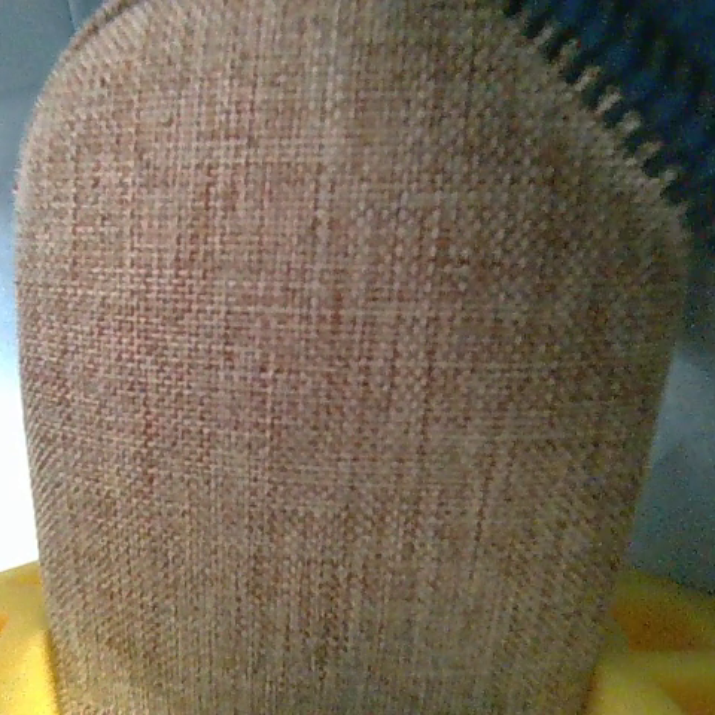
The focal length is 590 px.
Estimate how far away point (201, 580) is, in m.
0.062
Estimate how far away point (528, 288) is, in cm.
5.4
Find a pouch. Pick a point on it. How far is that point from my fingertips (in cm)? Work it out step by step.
Where the fingertips would meet: at (305, 574), depth ≈ 9.4 cm
Pouch: at (340, 374), depth ≈ 5.7 cm
Forward = object depth − fingertip depth = 5.7 − 9.4 = -3.7 cm
Right of the fingertips ≈ 0.3 cm
Down from the fingertips ≈ -3.3 cm
Straight-line distance = √(forward² + right² + down²) = √((-3.7)² + 0.3² + (-3.3)²) = 5.0 cm
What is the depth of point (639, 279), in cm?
5.6
